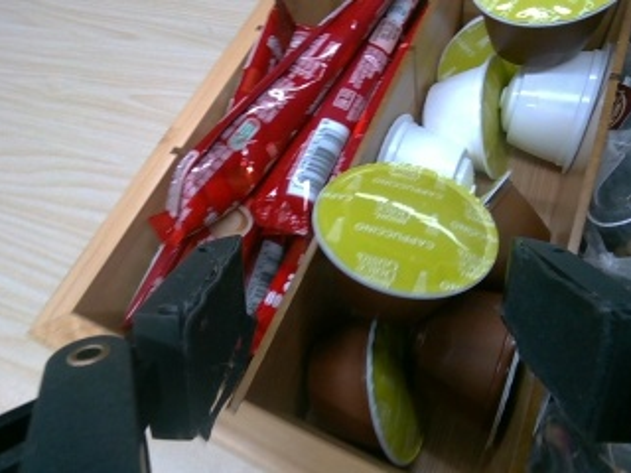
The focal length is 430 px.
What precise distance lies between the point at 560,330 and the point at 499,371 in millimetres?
54

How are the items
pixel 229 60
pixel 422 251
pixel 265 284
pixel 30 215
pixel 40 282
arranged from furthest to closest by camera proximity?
pixel 30 215, pixel 40 282, pixel 229 60, pixel 265 284, pixel 422 251

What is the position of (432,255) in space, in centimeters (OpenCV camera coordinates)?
(3.1, 0.5, 11.2)

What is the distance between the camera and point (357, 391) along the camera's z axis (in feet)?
0.421

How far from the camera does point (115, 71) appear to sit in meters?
0.329

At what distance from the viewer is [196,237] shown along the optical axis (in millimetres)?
156

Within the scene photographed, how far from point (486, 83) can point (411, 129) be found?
0.035 meters

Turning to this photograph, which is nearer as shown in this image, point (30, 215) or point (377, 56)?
point (377, 56)

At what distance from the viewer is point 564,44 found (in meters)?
0.147

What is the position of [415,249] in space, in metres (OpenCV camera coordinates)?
(0.027, 0.003, 0.113)

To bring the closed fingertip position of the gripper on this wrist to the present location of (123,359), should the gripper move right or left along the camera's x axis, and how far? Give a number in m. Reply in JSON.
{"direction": "left", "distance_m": 0.043}

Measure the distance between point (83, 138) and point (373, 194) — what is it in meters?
0.256

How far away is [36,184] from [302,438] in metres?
0.272

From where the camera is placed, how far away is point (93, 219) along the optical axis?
26.4 cm

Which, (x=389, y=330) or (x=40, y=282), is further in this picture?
(x=40, y=282)

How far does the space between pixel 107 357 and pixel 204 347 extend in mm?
15

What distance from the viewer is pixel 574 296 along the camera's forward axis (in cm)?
6.7

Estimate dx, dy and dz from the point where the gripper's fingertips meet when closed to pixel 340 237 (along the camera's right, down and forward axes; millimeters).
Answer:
(-8, -8, 4)

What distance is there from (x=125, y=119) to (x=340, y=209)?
238 millimetres

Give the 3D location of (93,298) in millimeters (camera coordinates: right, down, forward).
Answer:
(-75, 21, 149)

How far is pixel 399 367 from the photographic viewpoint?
0.134 meters

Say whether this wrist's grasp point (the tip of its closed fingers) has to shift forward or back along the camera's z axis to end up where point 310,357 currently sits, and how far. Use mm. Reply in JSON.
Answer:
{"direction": "forward", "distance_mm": 34}

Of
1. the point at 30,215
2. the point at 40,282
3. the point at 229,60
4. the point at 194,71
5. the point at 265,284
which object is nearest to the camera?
the point at 265,284

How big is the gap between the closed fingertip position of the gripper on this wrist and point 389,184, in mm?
29

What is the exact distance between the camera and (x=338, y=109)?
162 millimetres

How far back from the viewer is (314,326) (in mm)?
146

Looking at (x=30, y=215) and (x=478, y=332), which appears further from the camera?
(x=30, y=215)
